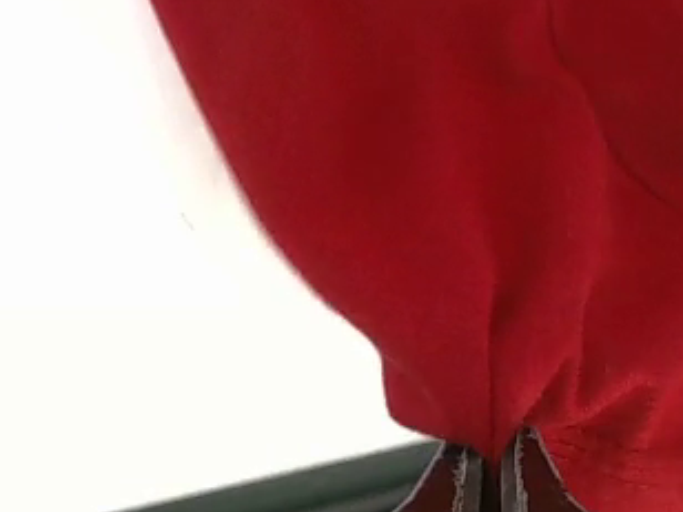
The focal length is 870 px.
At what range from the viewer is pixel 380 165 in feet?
0.651

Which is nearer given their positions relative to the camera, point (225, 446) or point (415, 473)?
point (225, 446)

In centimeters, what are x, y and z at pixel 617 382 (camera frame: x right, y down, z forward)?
(5.8, 2.7, 17.7)

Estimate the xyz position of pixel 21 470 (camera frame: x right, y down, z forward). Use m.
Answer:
(-0.083, 0.057, 0.240)

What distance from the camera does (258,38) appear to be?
201 millimetres

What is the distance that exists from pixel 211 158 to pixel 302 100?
1.37 inches

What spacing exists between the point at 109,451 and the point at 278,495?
51 millimetres

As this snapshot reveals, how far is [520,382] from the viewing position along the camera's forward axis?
15.8 centimetres

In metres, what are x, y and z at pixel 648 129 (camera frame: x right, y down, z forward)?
(0.074, -0.031, 0.203)

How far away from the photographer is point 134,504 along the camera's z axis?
0.252 m

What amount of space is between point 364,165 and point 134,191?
6.0 centimetres

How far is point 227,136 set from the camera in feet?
0.681

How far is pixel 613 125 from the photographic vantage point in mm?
206

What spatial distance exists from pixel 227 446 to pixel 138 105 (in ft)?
0.318

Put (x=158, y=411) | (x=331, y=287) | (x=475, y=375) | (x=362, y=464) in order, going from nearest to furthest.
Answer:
(x=475, y=375) < (x=331, y=287) < (x=158, y=411) < (x=362, y=464)

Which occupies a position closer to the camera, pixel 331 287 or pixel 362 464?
pixel 331 287

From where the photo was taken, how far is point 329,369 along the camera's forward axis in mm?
254

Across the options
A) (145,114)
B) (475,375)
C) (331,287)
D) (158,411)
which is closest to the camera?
(475,375)

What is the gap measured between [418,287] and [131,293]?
0.084m

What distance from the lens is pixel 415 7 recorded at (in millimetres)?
205

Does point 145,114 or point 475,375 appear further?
point 145,114

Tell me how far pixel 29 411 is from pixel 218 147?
0.280ft

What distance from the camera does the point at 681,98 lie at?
0.665ft
